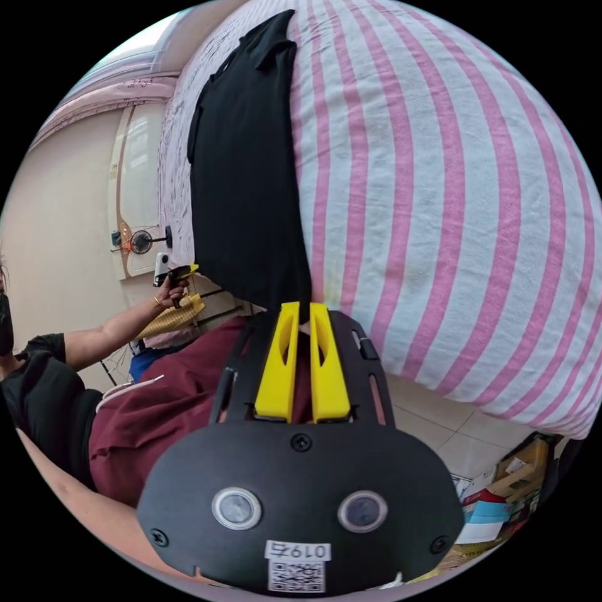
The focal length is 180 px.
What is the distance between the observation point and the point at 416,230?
0.131 m

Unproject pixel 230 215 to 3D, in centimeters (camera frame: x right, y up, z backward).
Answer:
(-15.8, 19.2, -35.1)

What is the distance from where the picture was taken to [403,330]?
0.159 meters

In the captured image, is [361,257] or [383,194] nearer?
[383,194]

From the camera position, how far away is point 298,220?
8.68 inches

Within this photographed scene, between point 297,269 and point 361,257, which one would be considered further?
point 297,269

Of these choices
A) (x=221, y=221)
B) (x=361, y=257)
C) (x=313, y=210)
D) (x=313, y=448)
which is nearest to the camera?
(x=313, y=448)

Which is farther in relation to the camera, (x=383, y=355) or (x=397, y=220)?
(x=383, y=355)

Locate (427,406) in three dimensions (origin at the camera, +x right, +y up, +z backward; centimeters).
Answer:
(81.3, -67.3, -83.4)

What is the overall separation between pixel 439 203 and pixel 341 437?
0.571 feet

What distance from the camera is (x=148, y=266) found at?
170.1 cm

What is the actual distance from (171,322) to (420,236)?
1439mm

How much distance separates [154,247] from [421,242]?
2544 mm

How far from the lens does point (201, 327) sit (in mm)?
1934

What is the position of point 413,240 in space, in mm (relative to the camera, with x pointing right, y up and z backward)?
(101, 56, -135)

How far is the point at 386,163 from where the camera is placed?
130mm

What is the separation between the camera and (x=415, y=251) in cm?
13.6

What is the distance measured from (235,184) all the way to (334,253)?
0.279 metres

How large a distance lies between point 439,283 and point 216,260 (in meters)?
0.511

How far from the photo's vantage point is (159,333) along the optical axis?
3.398 feet

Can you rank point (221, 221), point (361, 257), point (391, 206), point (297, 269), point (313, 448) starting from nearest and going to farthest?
point (313, 448)
point (391, 206)
point (361, 257)
point (297, 269)
point (221, 221)

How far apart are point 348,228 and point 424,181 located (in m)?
0.093

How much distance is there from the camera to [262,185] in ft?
0.811
